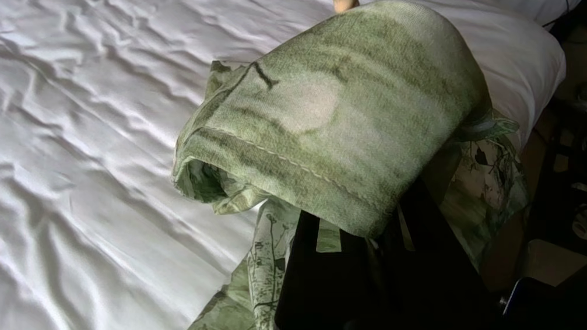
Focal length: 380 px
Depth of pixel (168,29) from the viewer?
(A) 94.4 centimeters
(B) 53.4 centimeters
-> (B) 53.4 centimeters
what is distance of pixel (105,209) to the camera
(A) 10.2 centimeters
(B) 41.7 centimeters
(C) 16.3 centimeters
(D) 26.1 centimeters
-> (B) 41.7 centimeters
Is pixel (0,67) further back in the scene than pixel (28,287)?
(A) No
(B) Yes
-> (B) Yes
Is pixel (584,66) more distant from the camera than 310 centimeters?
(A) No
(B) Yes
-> (A) No
